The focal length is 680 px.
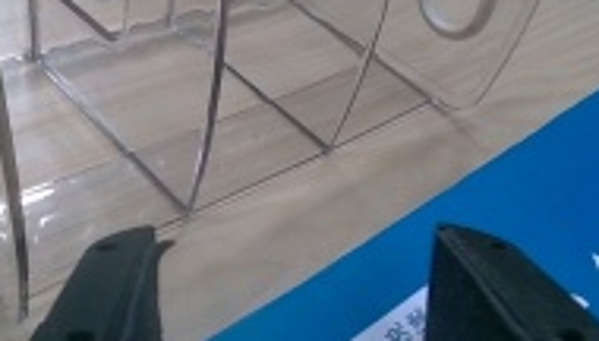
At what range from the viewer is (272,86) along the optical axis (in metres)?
0.34

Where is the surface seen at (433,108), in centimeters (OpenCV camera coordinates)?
(6.7, -3.0, 35.9)

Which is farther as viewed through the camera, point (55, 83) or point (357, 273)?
point (55, 83)

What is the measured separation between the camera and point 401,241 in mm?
120

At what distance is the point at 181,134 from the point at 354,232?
8.5 centimetres

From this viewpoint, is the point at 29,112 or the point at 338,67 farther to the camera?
the point at 338,67

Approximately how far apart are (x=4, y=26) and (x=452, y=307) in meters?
0.29

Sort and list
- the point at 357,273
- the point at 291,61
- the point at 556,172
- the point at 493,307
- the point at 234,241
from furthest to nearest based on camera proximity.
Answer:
the point at 291,61 → the point at 234,241 → the point at 556,172 → the point at 357,273 → the point at 493,307

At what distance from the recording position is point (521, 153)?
149 mm

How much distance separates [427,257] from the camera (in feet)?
0.39

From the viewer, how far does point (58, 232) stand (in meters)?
0.24

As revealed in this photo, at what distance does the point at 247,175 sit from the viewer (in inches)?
11.26

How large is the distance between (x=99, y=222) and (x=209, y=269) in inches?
1.77

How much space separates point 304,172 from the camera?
29.7 centimetres

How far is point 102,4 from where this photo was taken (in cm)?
35.4

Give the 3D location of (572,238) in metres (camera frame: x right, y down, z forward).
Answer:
(0.050, 0.013, 0.130)

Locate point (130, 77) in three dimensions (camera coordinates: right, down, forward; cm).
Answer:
(-7.9, -4.3, 31.6)

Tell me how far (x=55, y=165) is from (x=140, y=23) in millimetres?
115

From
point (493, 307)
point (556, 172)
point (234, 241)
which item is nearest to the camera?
point (493, 307)

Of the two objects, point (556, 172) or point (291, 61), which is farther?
point (291, 61)

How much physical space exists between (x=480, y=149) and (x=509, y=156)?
201mm

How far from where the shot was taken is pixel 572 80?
0.42 meters

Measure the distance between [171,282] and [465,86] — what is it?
215 mm
